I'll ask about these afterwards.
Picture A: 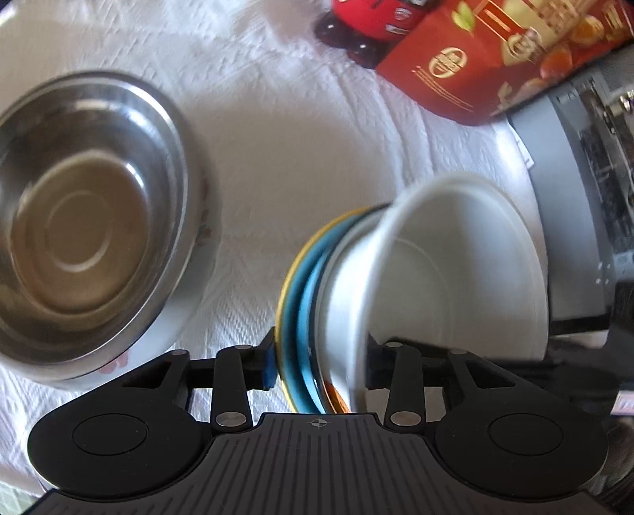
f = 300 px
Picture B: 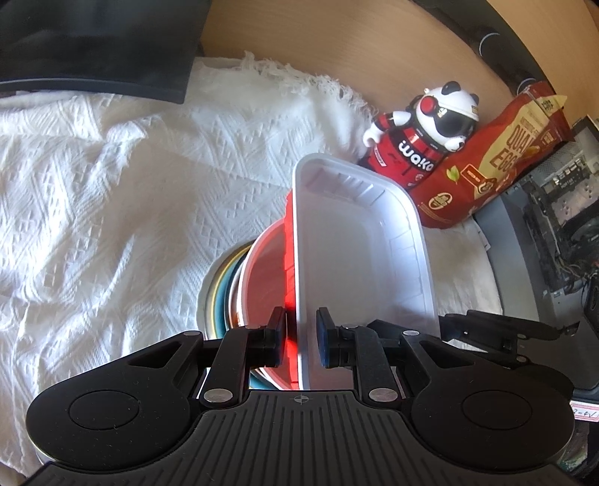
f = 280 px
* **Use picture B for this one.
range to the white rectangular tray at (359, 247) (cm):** 20.1
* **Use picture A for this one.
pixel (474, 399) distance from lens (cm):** 6.1
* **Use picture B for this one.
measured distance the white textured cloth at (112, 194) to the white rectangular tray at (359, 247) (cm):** 24.4
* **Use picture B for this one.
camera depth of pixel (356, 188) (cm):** 20.4
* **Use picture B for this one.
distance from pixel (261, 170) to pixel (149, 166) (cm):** 15.7
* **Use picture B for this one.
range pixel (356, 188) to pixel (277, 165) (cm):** 21.1
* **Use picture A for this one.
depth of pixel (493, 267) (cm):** 15.3
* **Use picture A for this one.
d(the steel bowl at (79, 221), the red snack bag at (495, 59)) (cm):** 38.8
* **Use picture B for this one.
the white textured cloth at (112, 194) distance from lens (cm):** 23.7
